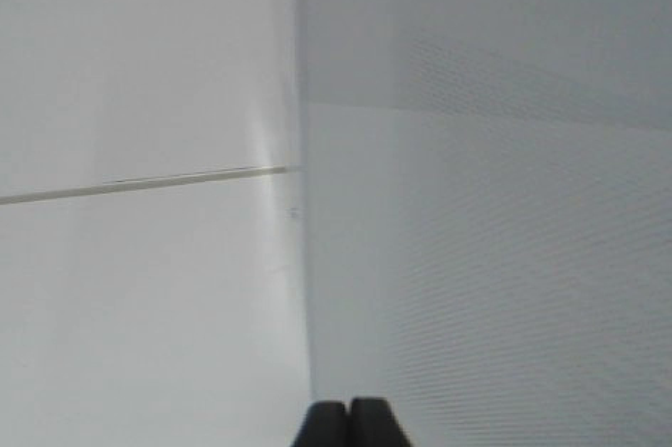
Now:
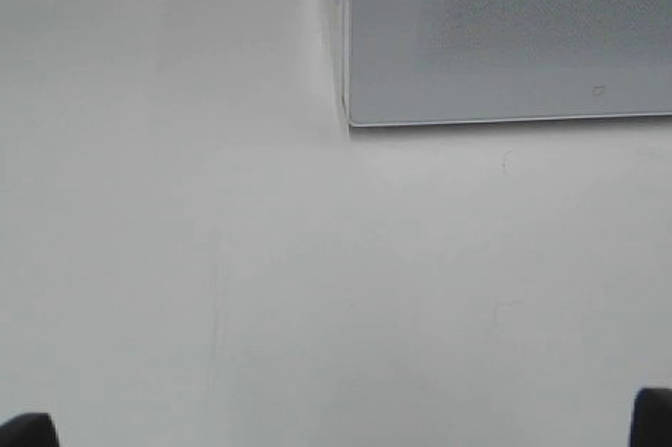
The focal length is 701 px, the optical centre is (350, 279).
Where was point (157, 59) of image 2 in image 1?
[59, 358]
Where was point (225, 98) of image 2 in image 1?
[156, 413]
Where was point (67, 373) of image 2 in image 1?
out of view
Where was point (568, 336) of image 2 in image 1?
out of view
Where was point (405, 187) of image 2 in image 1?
out of view
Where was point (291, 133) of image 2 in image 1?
out of view
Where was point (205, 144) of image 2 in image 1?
out of view
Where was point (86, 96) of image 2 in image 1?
out of view
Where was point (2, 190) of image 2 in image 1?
out of view
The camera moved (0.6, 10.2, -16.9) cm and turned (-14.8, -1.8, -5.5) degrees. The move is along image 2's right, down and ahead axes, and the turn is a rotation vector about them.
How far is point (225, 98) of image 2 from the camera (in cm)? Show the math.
Match in image 1: (156, 413)
Lens distortion: small
Corrected for the turn = (156, 413) rotated by (14.8, 1.8, 5.5) degrees = (179, 212)
Shift in y = 212 - 98 = 114 px
Pixels from centre = 212 - 279 = -67 px
Depth = (focal length · move down - pixels from centre · move ahead) / shift = (701 · 10.2 - (-67) · (-16.9)) / 114 = (7150.2 - 1132.3) / 114 = 6017.9 / 114 = 52.8 cm
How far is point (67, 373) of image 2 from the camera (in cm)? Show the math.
Match in image 1: out of view, so can't triangulate
Depth ≈ 40.0 cm
